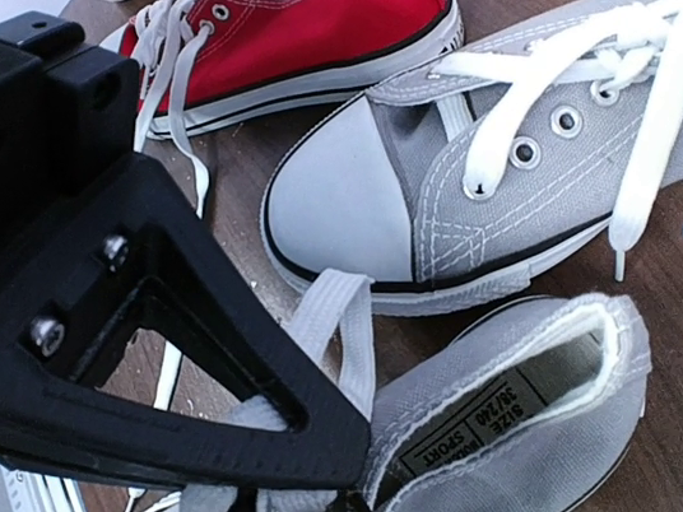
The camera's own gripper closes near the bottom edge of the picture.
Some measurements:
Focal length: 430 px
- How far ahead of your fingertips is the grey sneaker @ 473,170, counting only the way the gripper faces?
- 0.042m forward.
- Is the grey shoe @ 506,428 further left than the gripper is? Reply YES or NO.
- NO
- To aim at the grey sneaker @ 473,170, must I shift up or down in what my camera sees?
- Move the hand up.
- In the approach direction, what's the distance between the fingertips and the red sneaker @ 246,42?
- Looks like 0.150m.
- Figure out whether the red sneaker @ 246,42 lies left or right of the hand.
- It's left for the red sneaker @ 246,42.
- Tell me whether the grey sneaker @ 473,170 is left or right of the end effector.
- Pretty sure it's right.
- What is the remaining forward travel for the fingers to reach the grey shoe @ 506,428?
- Around 0.017m to go.
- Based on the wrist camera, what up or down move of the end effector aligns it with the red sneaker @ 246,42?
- Move 0.111m up.
